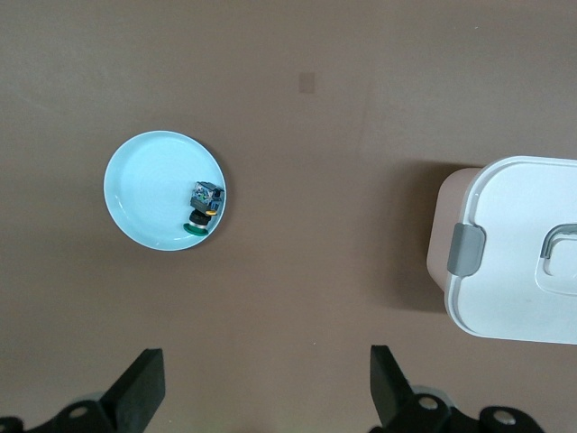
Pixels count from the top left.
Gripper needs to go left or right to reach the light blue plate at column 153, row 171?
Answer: left
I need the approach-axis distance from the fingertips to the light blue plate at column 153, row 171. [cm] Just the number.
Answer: 38.6
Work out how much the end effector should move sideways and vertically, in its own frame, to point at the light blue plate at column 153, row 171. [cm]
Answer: left 20.4 and up 10.4
